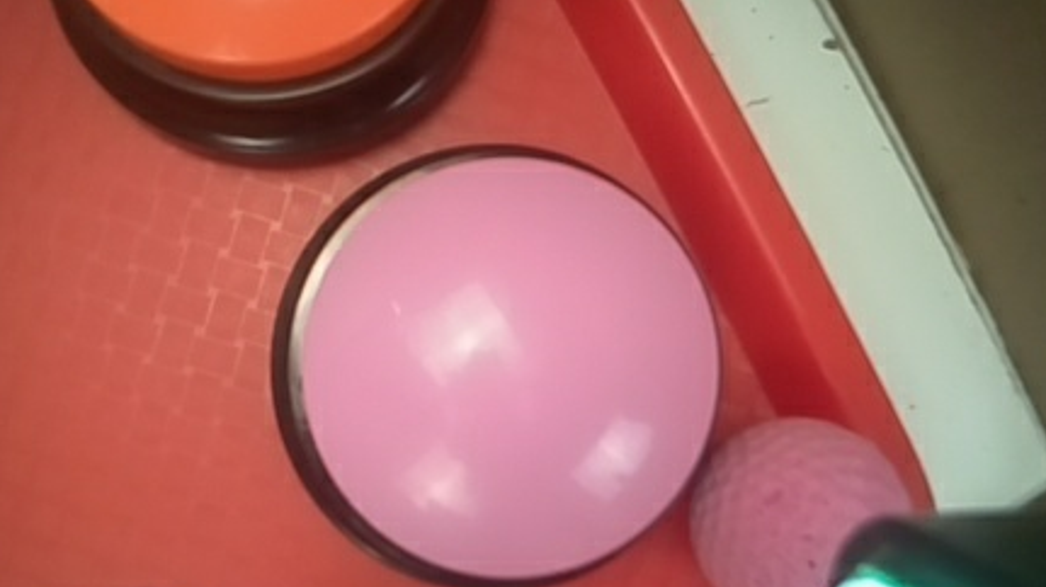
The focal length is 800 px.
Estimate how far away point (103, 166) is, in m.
0.157
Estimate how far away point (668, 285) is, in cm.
13.8
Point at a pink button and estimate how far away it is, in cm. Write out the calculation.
Location: (501, 367)
Endpoints: (503, 151), (503, 583)
Apparent size = 583 - 151 = 432 px
Physical size ≈ 7.3 cm
Depth = focal length · physical size / apparent size = 800 · 7.3 / 432 = 13.5 cm
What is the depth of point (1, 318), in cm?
15.4
